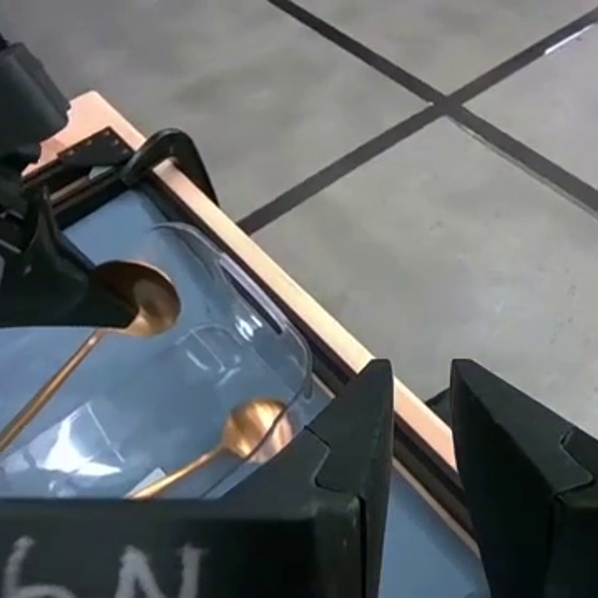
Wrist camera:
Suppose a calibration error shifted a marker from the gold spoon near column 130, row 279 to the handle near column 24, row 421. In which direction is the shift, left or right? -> Left
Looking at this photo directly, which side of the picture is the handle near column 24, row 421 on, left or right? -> Left
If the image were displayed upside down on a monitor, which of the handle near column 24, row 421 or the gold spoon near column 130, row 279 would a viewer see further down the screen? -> The gold spoon
